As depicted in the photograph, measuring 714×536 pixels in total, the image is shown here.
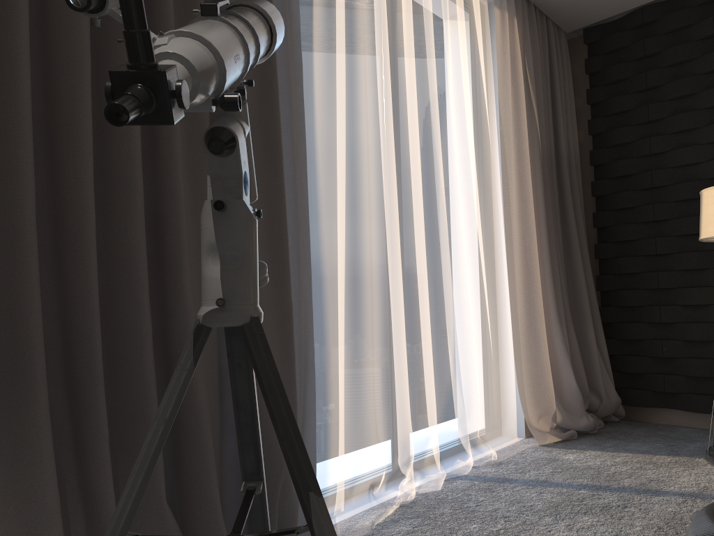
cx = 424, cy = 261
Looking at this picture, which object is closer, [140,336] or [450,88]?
[140,336]

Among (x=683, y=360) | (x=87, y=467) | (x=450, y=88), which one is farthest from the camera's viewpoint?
(x=683, y=360)

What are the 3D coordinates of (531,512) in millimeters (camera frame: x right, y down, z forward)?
(382, 895, 2192)

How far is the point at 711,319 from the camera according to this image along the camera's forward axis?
134 inches

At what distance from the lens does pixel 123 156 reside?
4.67 ft

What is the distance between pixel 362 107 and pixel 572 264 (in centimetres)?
186

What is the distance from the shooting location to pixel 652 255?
12.0 ft

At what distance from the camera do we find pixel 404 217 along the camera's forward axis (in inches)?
98.4

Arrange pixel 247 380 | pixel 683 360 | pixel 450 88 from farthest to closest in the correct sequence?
pixel 683 360
pixel 450 88
pixel 247 380

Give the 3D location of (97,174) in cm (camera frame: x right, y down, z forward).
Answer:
(-77, -21, 144)

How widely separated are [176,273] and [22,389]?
0.40 metres

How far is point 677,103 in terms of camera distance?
3.56 metres

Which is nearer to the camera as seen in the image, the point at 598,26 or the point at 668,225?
the point at 668,225

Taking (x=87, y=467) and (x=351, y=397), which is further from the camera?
(x=351, y=397)

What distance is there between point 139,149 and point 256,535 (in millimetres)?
949

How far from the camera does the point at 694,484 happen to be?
245 centimetres

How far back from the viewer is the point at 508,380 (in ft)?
10.4

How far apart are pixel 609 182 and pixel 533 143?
2.38 feet

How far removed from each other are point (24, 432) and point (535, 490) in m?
1.83

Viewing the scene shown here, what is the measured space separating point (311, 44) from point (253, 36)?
3.90 ft

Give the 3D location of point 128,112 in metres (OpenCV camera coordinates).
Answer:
(-0.27, -0.14, 0.57)

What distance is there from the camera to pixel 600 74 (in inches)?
153

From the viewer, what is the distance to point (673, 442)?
124 inches
